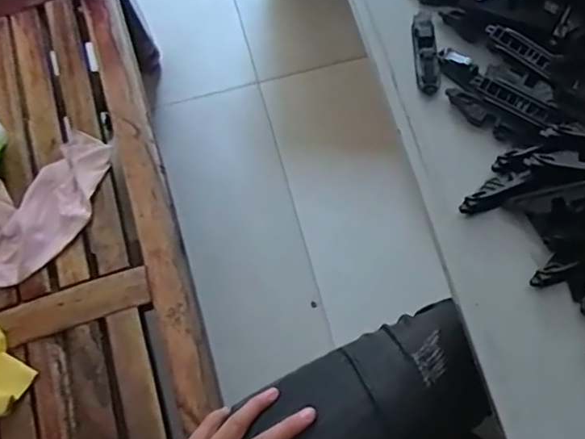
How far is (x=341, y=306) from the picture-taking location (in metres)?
1.041

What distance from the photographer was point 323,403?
0.537 m

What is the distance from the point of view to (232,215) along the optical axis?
1145 mm

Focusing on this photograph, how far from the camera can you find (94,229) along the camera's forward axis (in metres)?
0.809

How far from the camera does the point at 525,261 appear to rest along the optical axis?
17.34 inches

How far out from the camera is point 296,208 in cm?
113.5

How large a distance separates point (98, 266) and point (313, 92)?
569 millimetres

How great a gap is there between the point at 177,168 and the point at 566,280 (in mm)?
878

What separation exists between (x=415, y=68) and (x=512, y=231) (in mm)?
163

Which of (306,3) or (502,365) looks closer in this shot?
(502,365)

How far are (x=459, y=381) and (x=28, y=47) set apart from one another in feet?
2.551

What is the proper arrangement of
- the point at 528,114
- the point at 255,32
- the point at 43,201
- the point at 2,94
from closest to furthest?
the point at 528,114 < the point at 43,201 < the point at 2,94 < the point at 255,32

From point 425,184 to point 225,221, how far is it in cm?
70.2

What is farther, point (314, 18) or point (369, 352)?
point (314, 18)

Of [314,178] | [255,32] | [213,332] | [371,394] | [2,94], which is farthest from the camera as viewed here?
[255,32]

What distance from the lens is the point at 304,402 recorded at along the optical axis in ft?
1.795

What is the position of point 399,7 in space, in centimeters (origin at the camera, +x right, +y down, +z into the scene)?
(9.7, -19.3, 55.0)

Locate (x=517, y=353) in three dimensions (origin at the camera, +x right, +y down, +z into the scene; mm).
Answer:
(161, 97, 416)

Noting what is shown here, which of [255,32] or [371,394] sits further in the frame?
[255,32]

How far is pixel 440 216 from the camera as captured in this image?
1.523 feet

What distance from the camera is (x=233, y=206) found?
45.35 inches

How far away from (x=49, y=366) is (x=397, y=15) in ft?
1.805

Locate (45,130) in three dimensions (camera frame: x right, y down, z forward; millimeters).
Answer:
(-323, -118, 882)
